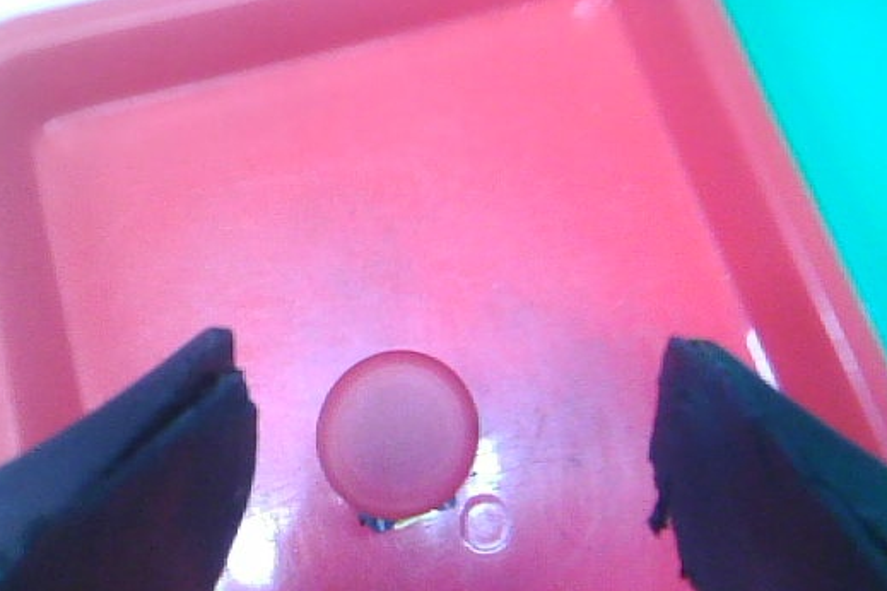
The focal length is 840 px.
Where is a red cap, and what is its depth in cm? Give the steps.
Pixel: (397, 431)
Endpoints: (366, 358), (429, 512)
Size in pixels = √((429 - 366)² + (512 - 358)²) = 166 px
Actual size ≈ 3.7 cm
Distance = focal length × actual size / size in pixels = 840 × 3.7 / 166 = 18.7 cm
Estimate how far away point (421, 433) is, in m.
0.193
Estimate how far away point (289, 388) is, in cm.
26.4
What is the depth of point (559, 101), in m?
0.311
